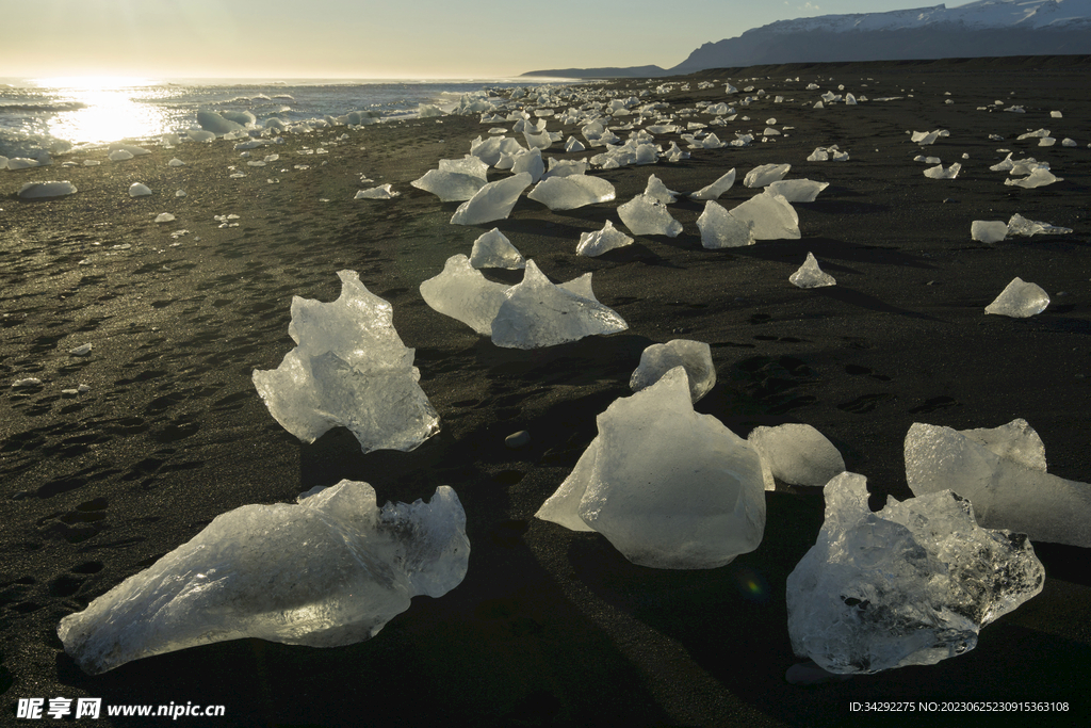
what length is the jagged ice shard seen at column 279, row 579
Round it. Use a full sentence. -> The estimate for the length of the jagged ice shard seen at column 279, row 579 is 2 ft.
